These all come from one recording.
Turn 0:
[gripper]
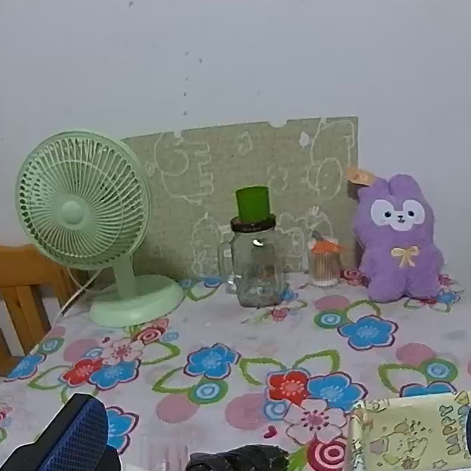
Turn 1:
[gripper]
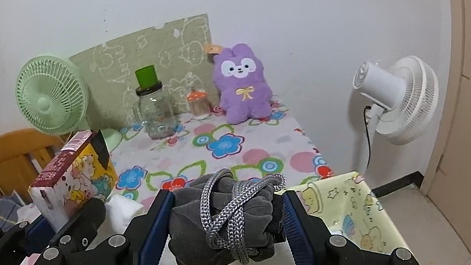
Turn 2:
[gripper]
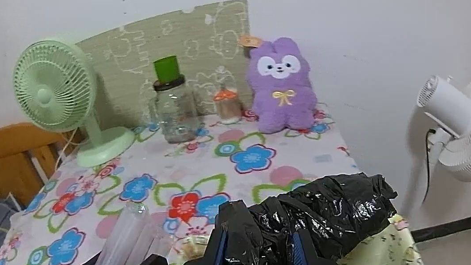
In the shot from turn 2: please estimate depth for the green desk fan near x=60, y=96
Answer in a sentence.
Its depth is about 425 mm.
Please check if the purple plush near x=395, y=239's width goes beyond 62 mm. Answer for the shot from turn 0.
yes
